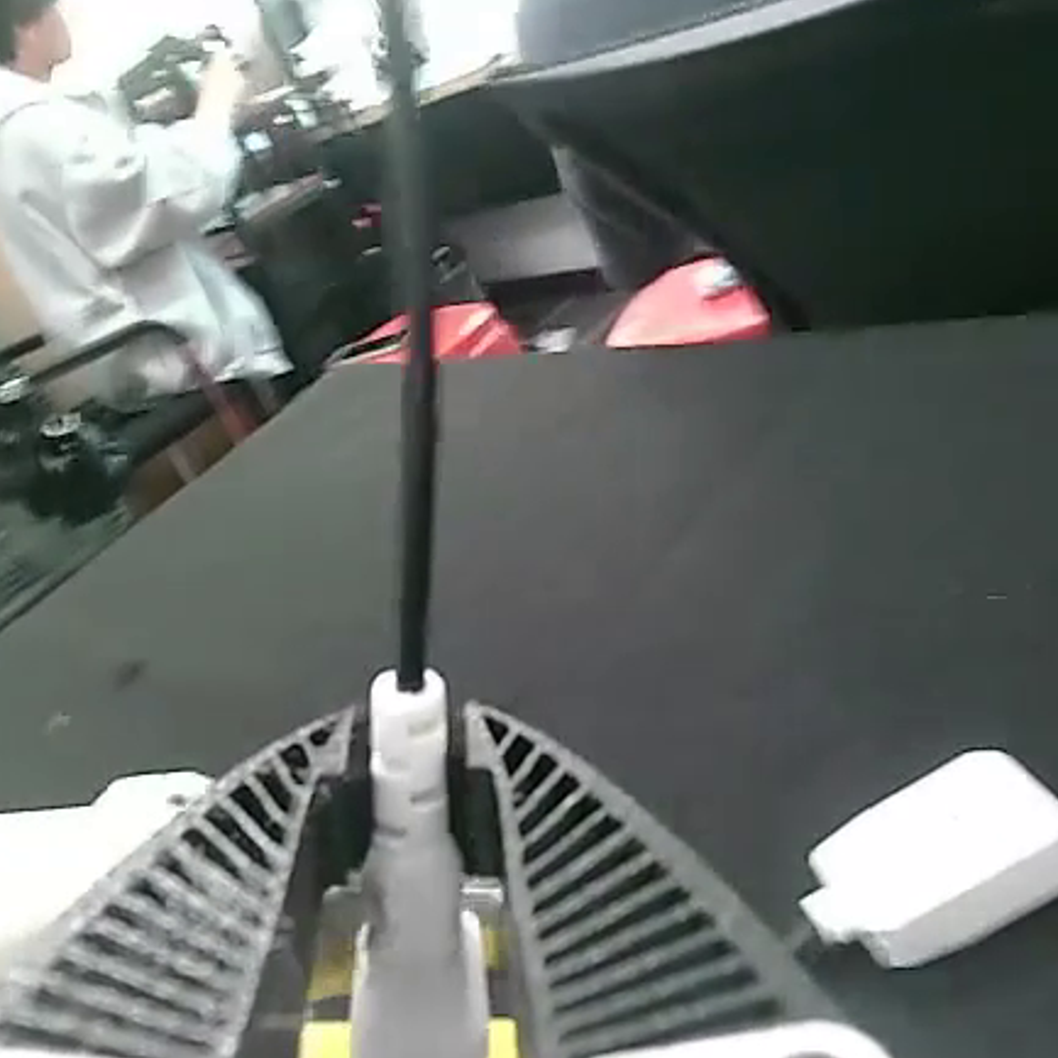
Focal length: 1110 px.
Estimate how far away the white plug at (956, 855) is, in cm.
24.4
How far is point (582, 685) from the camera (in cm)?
37.1
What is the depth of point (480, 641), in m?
0.418
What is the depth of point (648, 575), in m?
0.403
